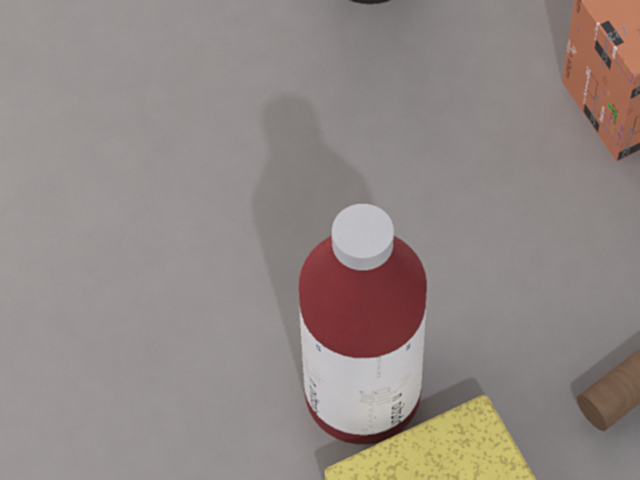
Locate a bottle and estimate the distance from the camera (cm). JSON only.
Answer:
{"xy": [362, 328], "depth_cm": 105.7}

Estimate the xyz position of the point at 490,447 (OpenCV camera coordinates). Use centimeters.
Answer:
(9.3, 11.3, 114.5)

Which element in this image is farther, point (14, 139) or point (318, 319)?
point (14, 139)

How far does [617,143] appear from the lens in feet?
4.092

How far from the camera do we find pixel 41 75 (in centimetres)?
129.9

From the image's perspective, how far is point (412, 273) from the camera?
1.063 m

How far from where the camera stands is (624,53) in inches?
46.64

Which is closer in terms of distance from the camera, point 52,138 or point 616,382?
point 616,382

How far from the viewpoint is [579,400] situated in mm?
1176

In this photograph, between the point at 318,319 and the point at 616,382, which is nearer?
the point at 318,319

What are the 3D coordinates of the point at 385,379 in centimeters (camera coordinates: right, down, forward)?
(3.4, 7.3, 110.6)

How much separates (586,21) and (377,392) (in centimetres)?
25.7

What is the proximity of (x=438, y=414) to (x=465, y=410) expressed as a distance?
1.38 inches

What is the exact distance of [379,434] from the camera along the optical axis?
117.0 cm

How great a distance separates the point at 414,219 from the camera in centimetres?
124.7

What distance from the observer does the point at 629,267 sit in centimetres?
122.9

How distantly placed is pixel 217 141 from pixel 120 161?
0.060m

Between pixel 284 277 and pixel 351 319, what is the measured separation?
0.180 metres
